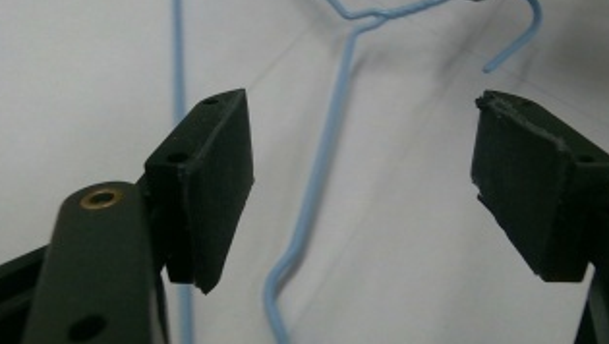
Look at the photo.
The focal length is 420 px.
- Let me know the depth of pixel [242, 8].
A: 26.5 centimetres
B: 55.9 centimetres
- A
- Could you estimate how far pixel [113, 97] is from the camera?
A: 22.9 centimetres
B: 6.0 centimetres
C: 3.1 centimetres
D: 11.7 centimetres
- A
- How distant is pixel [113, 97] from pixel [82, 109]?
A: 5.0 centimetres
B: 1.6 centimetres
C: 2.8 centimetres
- B
